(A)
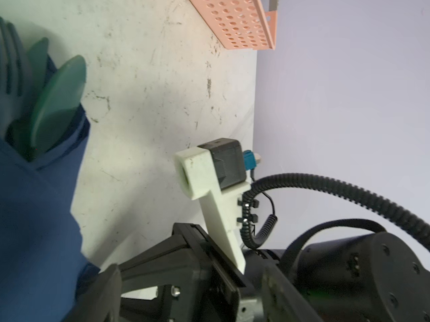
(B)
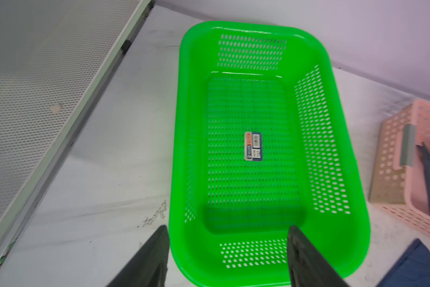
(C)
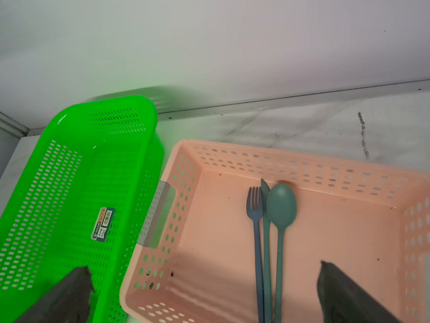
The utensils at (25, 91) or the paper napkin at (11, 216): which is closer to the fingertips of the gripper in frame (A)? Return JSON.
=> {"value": "paper napkin"}
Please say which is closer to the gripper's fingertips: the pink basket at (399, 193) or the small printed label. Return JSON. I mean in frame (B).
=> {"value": "small printed label"}
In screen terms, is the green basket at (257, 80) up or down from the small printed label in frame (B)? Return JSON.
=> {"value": "up"}
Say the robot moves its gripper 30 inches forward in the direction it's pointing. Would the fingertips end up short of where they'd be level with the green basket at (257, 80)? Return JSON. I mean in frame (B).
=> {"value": false}
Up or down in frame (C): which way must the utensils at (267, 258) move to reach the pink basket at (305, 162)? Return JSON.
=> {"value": "up"}
